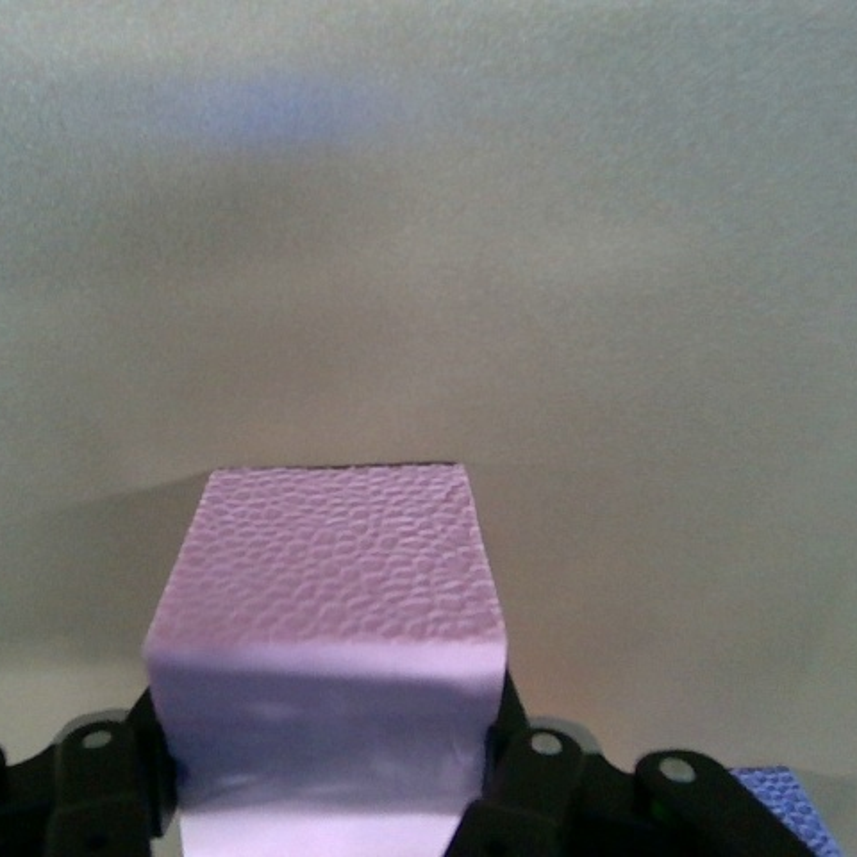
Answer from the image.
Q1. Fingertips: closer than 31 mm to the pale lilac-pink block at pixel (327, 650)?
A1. nope

